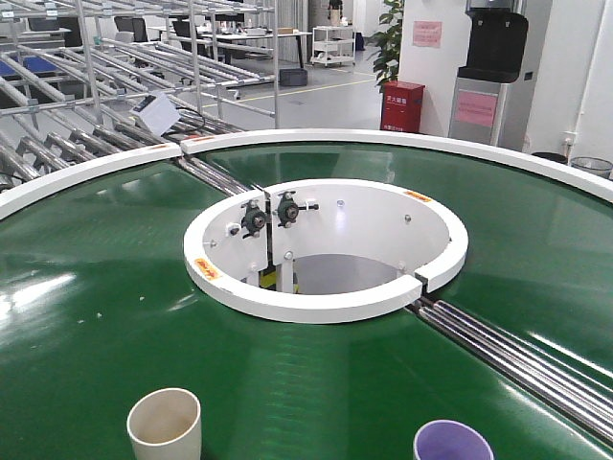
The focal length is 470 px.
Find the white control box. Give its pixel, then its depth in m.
(156, 114), 2.034 m
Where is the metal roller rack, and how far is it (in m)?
(90, 81), 2.330 m
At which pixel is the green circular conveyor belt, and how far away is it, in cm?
(102, 308), 88.2 cm
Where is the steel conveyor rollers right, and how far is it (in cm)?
(532, 370), 73.7 cm
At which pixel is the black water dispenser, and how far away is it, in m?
(494, 97), 3.298 m
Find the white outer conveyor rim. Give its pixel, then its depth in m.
(13, 194), 1.250 m
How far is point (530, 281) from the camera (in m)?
0.965
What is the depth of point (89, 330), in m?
0.824
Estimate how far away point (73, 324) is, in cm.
83.7
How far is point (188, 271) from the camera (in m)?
0.969
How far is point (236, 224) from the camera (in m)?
1.202
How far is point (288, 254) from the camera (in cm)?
137.7
